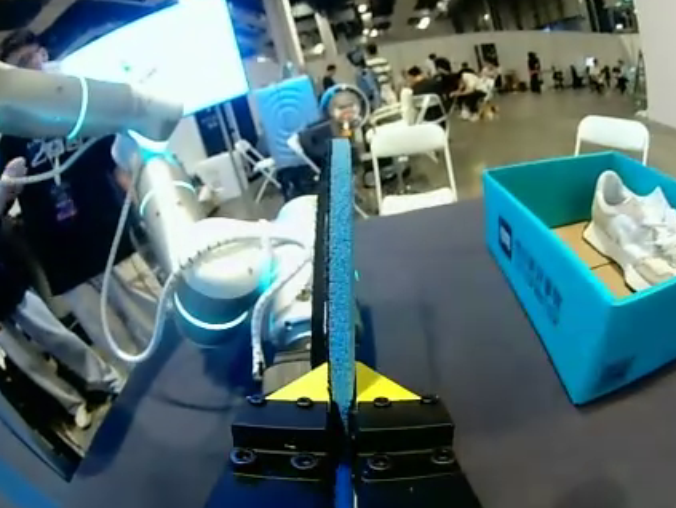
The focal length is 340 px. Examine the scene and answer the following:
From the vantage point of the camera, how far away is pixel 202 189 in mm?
3997

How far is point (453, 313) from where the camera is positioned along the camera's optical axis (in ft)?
1.481

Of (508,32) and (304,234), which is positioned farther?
(508,32)

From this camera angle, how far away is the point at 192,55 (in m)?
1.423

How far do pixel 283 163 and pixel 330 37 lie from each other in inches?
167.84

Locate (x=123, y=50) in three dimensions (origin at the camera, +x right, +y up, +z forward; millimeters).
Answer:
(-1142, 1057, 1265)

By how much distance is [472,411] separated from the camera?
30.9cm

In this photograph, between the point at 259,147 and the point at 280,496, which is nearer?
the point at 280,496

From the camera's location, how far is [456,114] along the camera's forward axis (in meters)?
5.218

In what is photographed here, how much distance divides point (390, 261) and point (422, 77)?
4.221m

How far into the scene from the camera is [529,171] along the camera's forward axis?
49.3 cm

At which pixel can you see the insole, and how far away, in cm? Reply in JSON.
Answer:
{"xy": [338, 265], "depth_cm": 10.2}

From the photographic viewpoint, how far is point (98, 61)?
4.041ft

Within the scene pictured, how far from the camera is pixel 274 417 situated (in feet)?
0.264

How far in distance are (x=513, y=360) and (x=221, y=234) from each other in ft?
1.194

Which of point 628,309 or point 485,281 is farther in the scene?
point 485,281

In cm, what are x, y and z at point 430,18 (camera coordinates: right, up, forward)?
(200.2, 511.8, 582.1)

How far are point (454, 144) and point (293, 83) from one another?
2442 millimetres
